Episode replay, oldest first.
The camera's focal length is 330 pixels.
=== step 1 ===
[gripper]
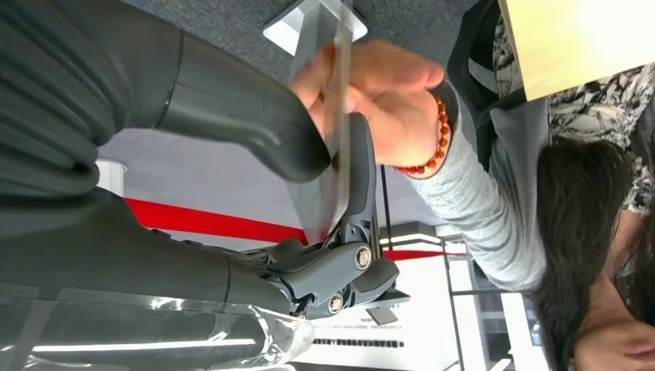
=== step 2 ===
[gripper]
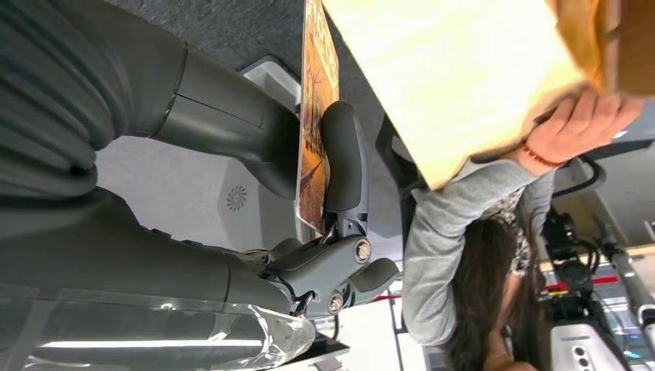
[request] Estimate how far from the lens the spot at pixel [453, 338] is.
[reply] Estimated at 73 cm.
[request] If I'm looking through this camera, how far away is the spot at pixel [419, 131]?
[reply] Its depth is about 42 cm.
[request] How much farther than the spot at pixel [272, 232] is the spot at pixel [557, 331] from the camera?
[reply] The spot at pixel [557, 331] is farther by 43 cm.
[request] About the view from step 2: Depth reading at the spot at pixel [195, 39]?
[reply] I'd estimate 119 cm.
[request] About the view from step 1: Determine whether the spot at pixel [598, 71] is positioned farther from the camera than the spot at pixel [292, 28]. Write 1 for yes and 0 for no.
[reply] 0
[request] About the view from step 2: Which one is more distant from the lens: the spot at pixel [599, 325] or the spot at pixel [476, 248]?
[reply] The spot at pixel [599, 325] is the more distant one.
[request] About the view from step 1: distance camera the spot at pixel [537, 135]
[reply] Approximately 60 cm.
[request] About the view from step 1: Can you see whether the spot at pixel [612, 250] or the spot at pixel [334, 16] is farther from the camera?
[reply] The more distant is the spot at pixel [334, 16].
